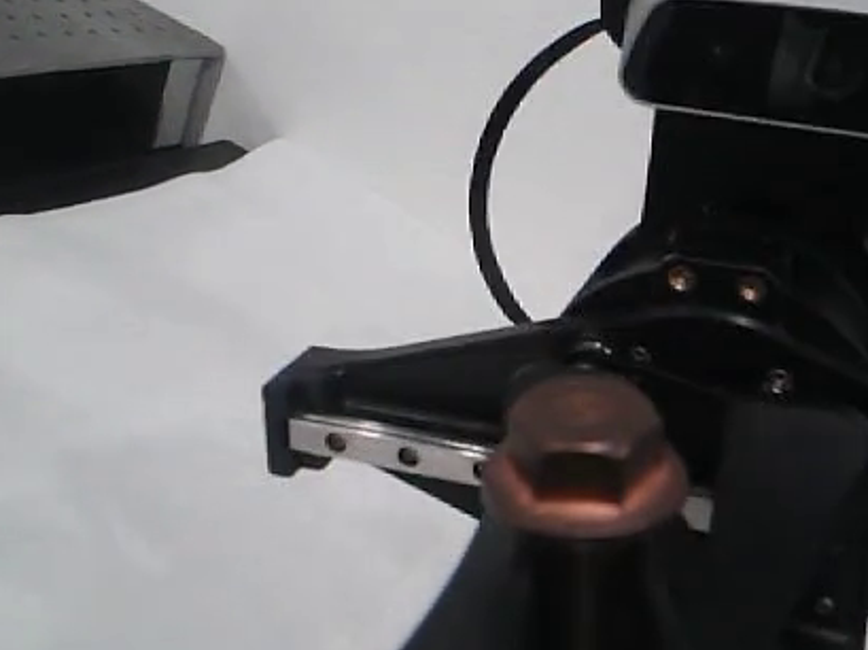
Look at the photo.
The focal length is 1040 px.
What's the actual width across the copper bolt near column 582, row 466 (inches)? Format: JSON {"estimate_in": 0.7}
